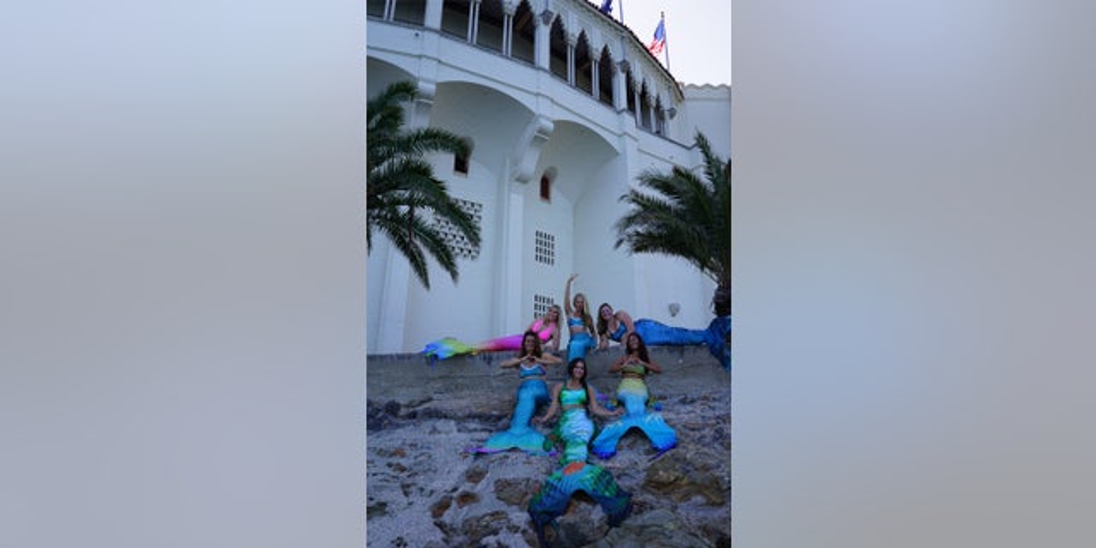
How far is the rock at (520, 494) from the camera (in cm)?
444.1
